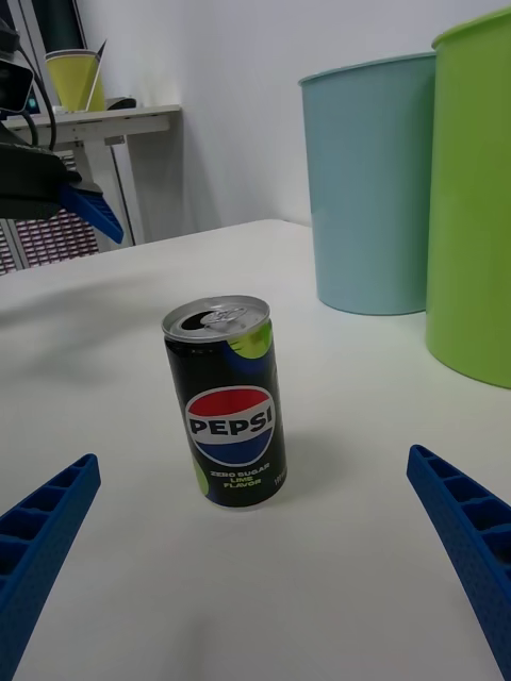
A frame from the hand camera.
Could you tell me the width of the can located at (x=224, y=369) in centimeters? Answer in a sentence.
I'd say 4.7 cm.
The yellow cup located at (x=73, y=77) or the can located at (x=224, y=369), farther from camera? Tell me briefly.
The yellow cup, by depth.
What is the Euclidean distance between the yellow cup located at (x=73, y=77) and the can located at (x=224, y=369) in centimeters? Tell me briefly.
Just about 183.5 cm.
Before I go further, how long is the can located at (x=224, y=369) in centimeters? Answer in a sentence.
It measures roughly 11.0 cm.
